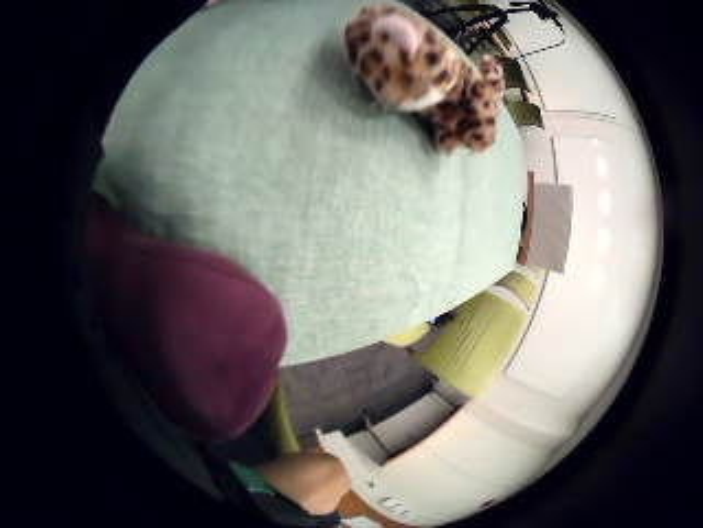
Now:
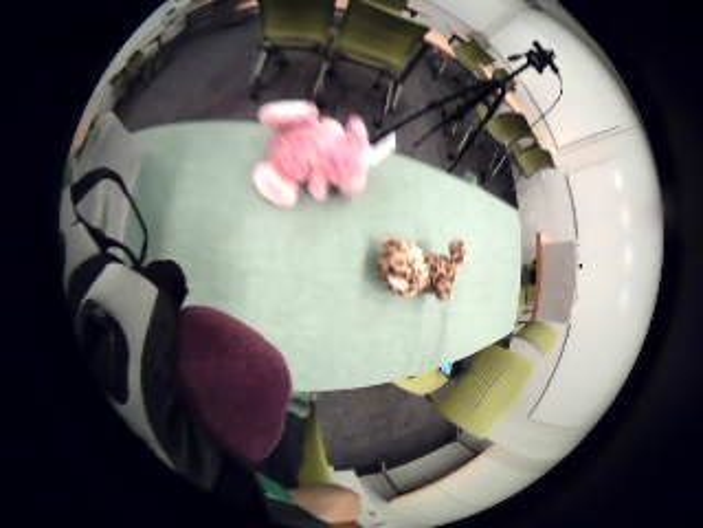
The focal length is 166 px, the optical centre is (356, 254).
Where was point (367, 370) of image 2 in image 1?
[326, 306]
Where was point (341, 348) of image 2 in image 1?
[238, 232]
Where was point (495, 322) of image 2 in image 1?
[505, 247]
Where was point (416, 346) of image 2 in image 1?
[428, 251]
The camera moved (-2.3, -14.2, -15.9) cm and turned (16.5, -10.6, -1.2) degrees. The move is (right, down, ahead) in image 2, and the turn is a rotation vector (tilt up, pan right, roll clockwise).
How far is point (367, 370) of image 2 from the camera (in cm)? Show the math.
Same point in image 1: (326, 306)
Lens distortion: too large to triangulate
Estimated depth: about 25.7 cm
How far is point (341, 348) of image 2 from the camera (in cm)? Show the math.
Same point in image 1: (238, 232)
Lens distortion: too large to triangulate
Estimated depth: about 24.4 cm
